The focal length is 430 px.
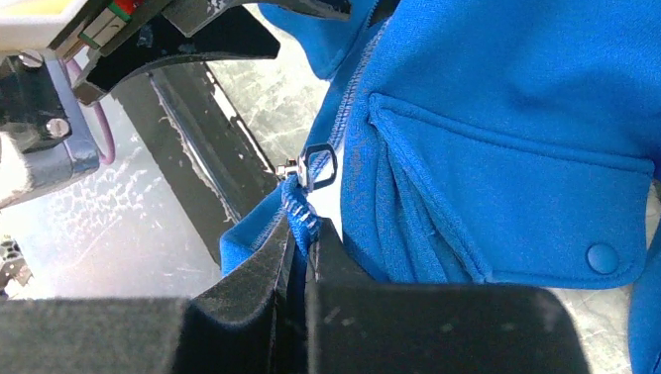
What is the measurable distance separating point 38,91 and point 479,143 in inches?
6.61

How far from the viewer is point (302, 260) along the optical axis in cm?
10.3

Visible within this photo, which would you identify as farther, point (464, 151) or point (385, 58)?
point (464, 151)

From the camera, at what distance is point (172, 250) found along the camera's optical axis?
1.468ft

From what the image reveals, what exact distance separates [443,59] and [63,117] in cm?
13.2

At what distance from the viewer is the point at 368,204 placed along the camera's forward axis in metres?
0.141

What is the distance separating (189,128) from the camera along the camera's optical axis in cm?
39.8

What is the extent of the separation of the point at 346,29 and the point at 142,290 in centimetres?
38.6

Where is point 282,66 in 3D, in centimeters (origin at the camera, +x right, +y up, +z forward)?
(-3.7, 9.3, 33.0)

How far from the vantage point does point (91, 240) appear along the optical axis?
0.534 m

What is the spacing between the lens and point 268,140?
0.353m

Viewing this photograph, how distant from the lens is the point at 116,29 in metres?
0.147

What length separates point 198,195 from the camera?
406mm

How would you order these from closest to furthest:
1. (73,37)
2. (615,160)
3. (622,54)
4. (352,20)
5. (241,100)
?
(73,37) < (622,54) < (615,160) < (352,20) < (241,100)

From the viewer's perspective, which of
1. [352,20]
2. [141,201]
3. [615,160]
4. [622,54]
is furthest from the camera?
[141,201]

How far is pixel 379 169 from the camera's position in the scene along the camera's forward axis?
14.8 centimetres

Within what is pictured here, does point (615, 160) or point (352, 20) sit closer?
point (615, 160)

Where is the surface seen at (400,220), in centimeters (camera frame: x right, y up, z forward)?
(2.5, -1.2, 15.1)

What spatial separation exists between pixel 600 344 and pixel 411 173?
7.60 inches

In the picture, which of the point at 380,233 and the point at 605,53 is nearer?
the point at 380,233

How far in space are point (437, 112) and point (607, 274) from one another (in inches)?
5.11

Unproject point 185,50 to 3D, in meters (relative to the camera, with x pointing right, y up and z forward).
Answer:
(-0.071, 0.066, 0.206)

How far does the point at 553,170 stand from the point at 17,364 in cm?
22.3
